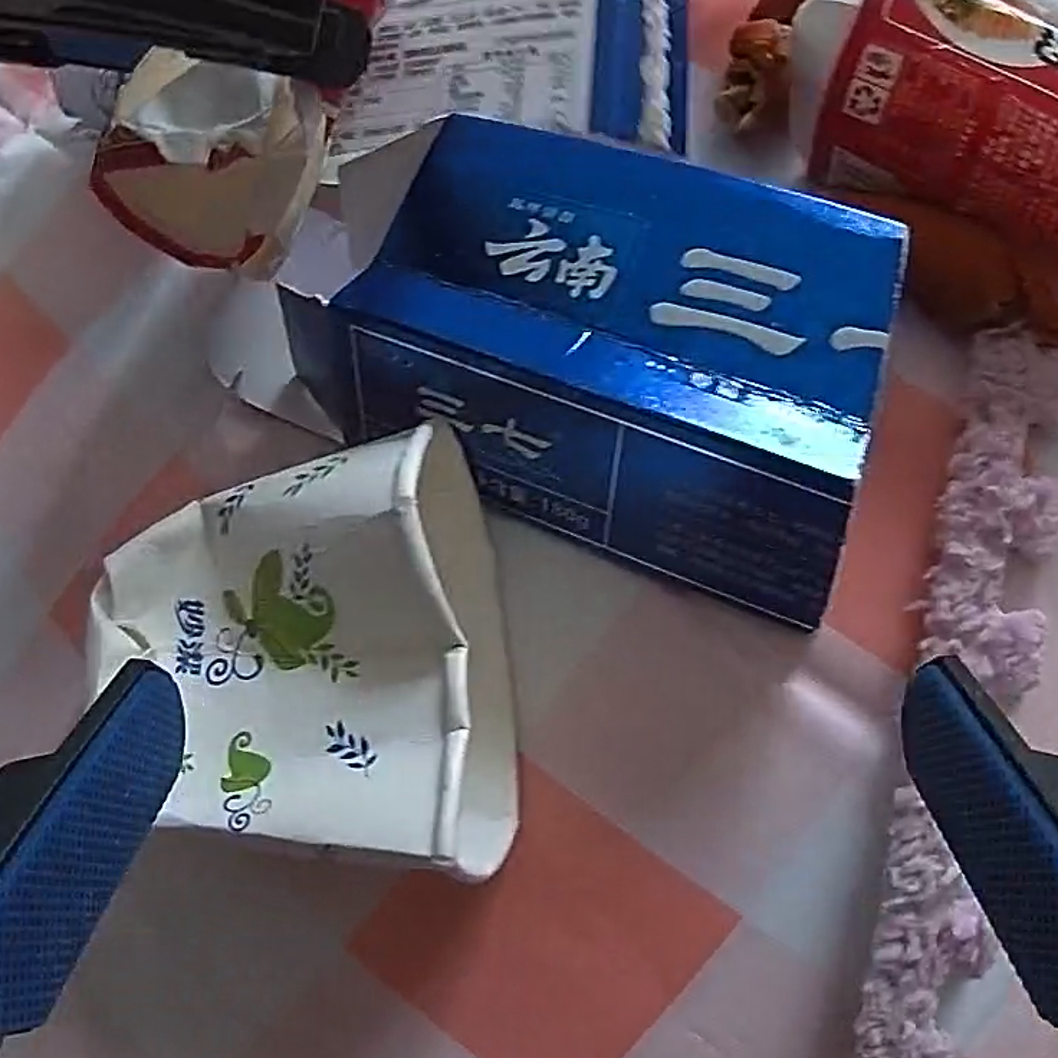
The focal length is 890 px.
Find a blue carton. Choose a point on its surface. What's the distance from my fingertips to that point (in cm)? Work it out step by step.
Where the fingertips would meet: at (555, 670), depth ≈ 12.9 cm
Blue carton: at (621, 365), depth ≈ 15.6 cm
Forward = object depth - fingertip depth = 15.6 - 12.9 = 2.7 cm
Right of the fingertips ≈ 1.2 cm
Down from the fingertips ≈ -4.7 cm
Total distance = √(forward² + right² + down²) = √(2.7² + 1.2² + (-4.7)²) = 5.6 cm
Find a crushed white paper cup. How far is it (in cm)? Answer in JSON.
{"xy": [319, 682], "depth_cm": 15.0}
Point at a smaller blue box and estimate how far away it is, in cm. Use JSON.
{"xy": [549, 49], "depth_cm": 20.9}
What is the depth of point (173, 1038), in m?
0.15
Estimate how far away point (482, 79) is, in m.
0.21
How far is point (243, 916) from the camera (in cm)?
15.7
